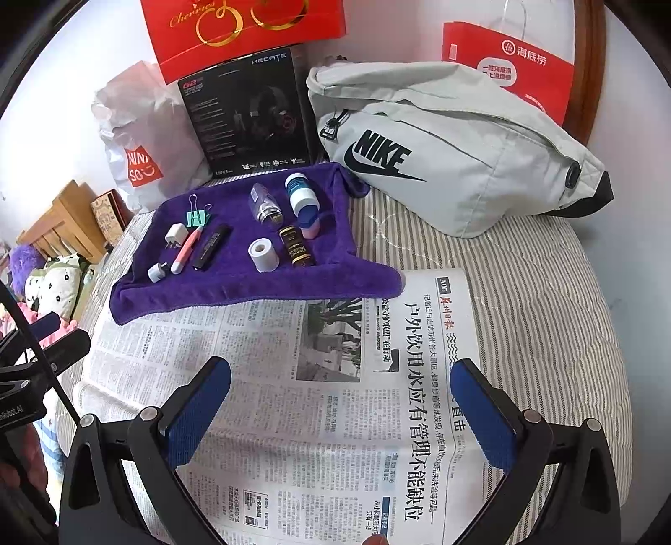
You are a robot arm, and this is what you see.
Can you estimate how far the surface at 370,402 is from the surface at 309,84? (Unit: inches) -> approx. 15.7in
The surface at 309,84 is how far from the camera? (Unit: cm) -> approx. 28.2cm
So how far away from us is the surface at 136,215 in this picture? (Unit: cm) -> approx. 44.0cm
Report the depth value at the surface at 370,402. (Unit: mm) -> approx. 207mm
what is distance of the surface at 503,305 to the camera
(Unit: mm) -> approx. 246mm
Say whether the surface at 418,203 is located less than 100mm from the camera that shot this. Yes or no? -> no
